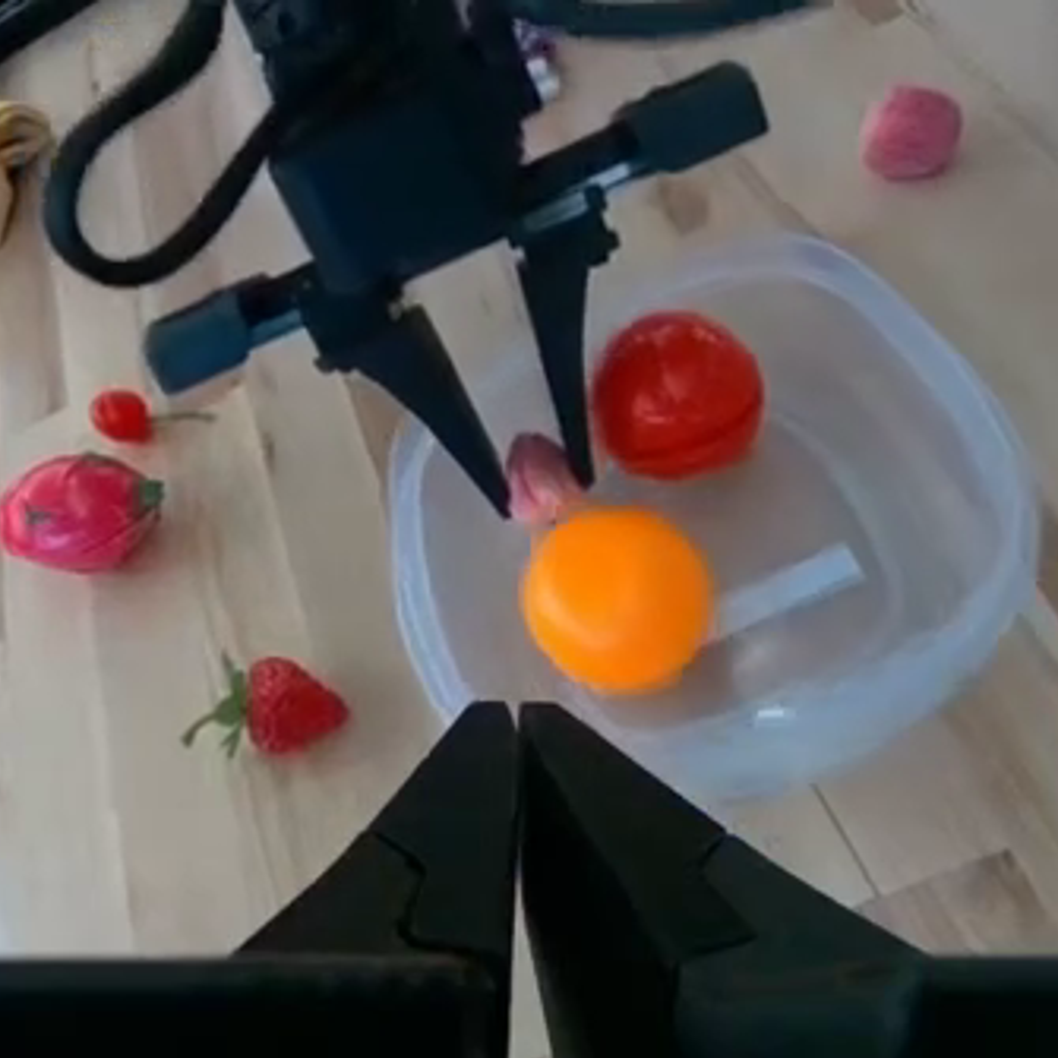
Suppose a caption reads 'the orange fruit at [614, 585] appears on the right side of the strawberry at [279, 705]'. Is the caption correct?
Yes
To find the strawberry at [279, 705] in the image after spotting the orange fruit at [614, 585], should I look left or right?
Left
